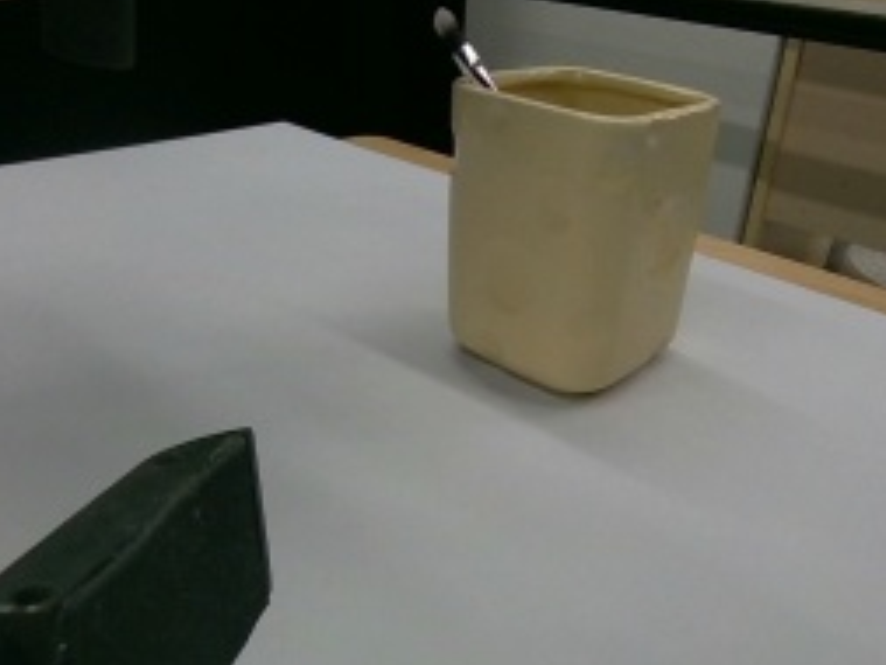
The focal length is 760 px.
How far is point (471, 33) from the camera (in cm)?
169.0
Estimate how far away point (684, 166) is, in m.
0.28
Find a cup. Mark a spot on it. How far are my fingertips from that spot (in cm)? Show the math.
Where the fingertips would meet: pixel (598, 456), depth ≈ 11.2 cm
Cup: pixel (583, 141), depth ≈ 24.7 cm
Forward = object depth − fingertip depth = 24.7 − 11.2 = 13.5 cm
Right of the fingertips ≈ 0.6 cm
Down from the fingertips ≈ -9.5 cm
Straight-line distance = √(forward² + right² + down²) = √(13.5² + 0.6² + (-9.5)²) = 16.5 cm
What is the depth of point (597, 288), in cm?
27.4
